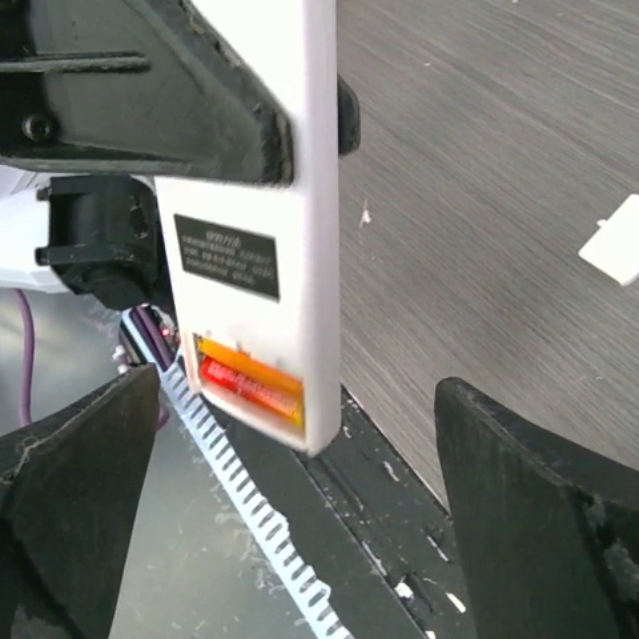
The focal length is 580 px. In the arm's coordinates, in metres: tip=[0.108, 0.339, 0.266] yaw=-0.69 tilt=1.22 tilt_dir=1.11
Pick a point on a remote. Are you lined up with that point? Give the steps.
Remote: pixel (264, 200)
Going straight down, the gripper lands at: (300, 388)
Error right in the image ~ 0.010 m, ignoring height (the point only appears left of the landing spot because of the viewpoint)
Error up in the image ~ 0.038 m
Image right, in the arm's axes = (cos(yaw), sin(yaw)) = (cos(-0.69), sin(-0.69)) = (0.771, -0.637)
Image up, in the arm's axes = (-sin(yaw), cos(yaw)) = (0.637, 0.771)
Move = error right * image right + error up * image up = 0.010 * (0.771, -0.637) + 0.038 * (0.637, 0.771) = (0.032, 0.023) m
Goal = tip + move = (0.108, 0.339) + (0.032, 0.023) = (0.140, 0.362) m
Distance to move = sqrt(0.032**2 + 0.023**2) = 0.039 m
Lined up (within 0.02 m)? 0.039 >= 0.02, so no
